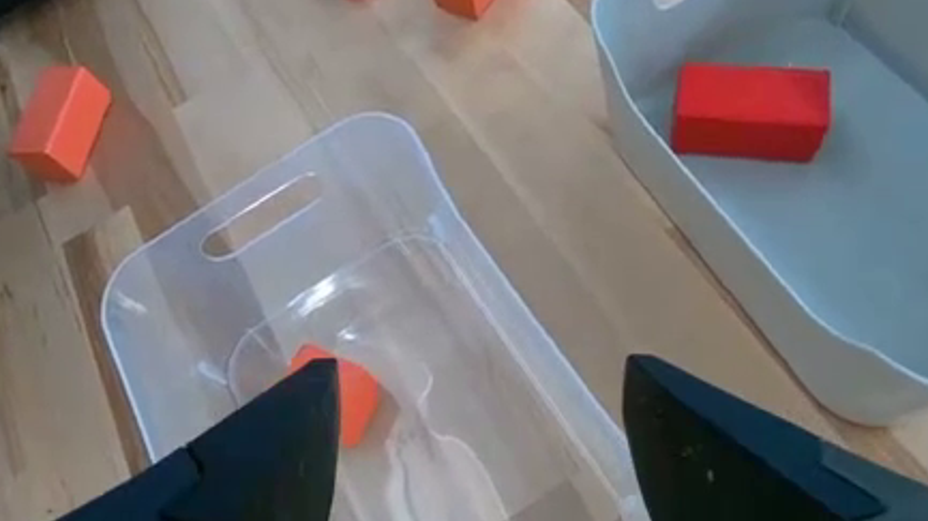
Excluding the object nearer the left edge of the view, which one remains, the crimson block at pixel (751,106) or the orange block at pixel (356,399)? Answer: The crimson block.
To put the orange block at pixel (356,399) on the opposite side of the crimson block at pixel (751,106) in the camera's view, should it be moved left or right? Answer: Right.
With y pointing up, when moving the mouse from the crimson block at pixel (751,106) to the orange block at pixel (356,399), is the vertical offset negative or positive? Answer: Negative.
